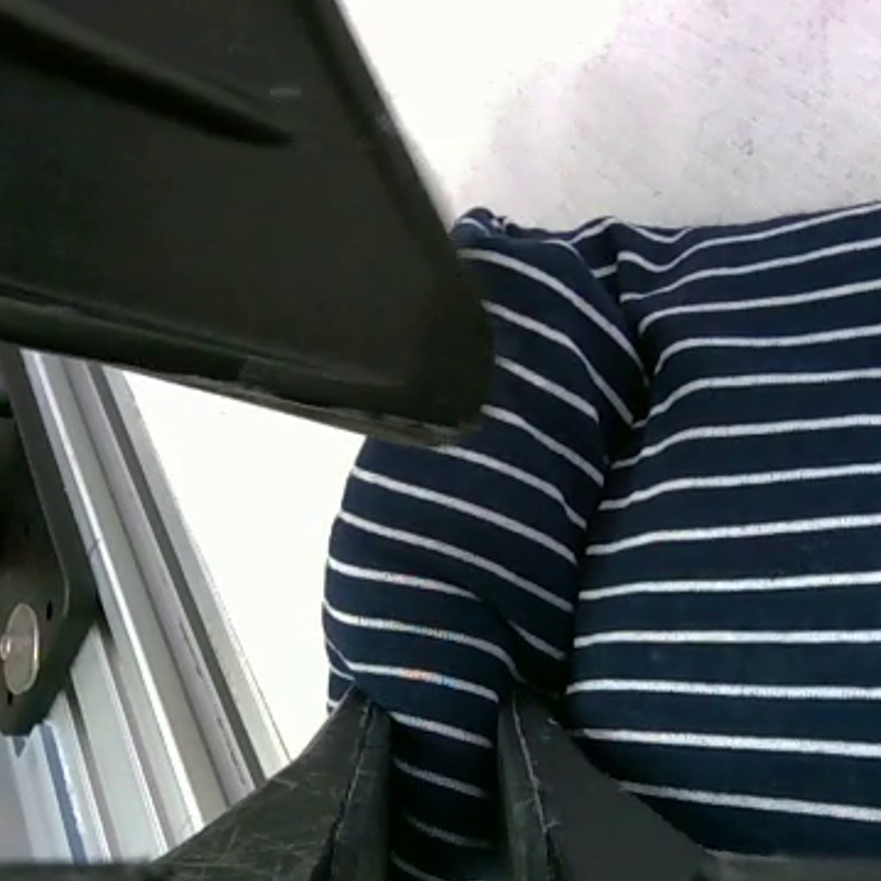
Question: Side offset from my fingertips to the striped cloth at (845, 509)?
[A] 0.050 metres to the right [B] 0.050 metres to the left
Answer: [A]

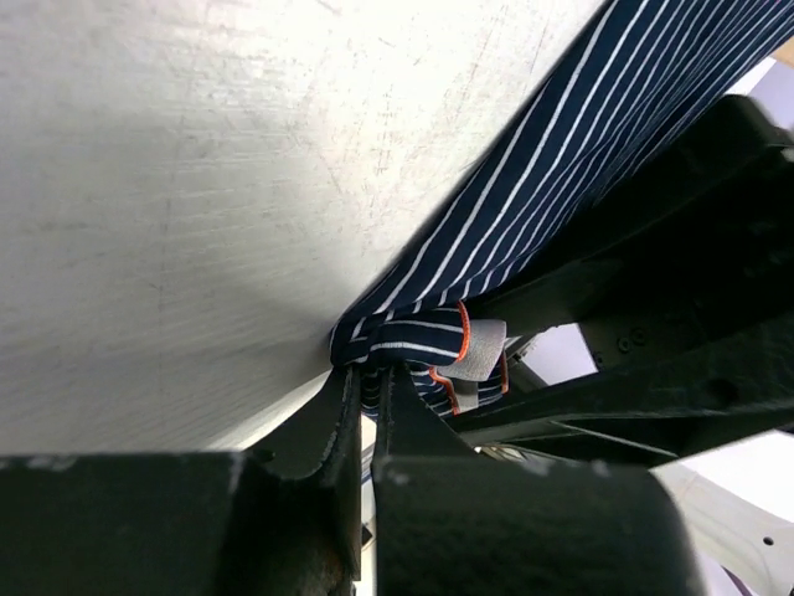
Question: Side offset from my fingertips to the striped cloth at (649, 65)?
[A] 0.073 metres to the right [B] 0.073 metres to the left
Answer: [A]

